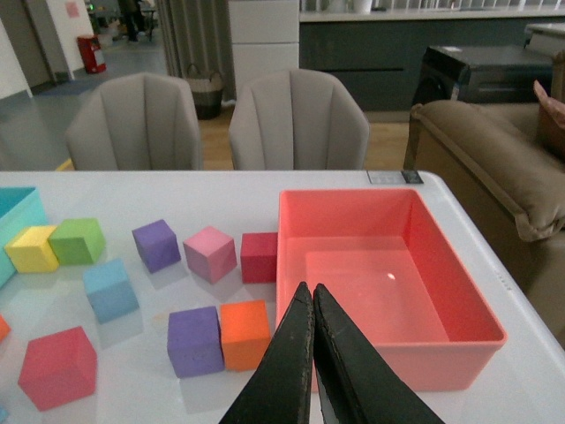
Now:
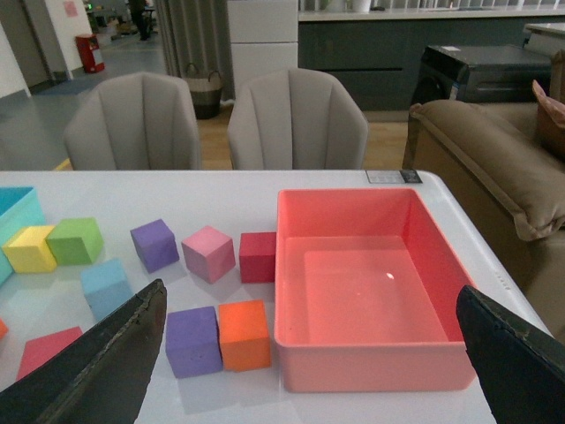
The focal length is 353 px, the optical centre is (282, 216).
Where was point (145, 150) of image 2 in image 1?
[146, 150]
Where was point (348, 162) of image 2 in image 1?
[349, 163]
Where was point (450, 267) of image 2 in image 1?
[451, 267]
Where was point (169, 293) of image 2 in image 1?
[171, 293]
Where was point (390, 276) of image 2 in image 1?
[391, 276]
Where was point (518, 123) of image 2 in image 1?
[520, 123]
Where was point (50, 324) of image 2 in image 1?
[52, 324]
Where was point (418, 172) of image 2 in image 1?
[420, 173]
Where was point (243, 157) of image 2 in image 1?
[244, 158]
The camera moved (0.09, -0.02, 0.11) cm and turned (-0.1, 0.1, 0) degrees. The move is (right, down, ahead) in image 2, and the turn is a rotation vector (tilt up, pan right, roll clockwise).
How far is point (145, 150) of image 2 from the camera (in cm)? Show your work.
Match in image 1: (146, 150)
Lens distortion: small
With the camera's turn undone = (146, 150) rotated by (0.1, -0.1, 0) degrees = (145, 149)
Parallax in y = 149 - 150 = -1 px, too small to triangulate
Depth ≈ 125.9 cm
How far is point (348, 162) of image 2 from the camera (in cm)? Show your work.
Match in image 1: (349, 163)
Lens distortion: small
With the camera's turn undone = (349, 163) rotated by (0.1, -0.1, 0) degrees = (348, 162)
Parallax in x = 348 - 348 = 0 px, too small to triangulate
Depth ≈ 120.4 cm
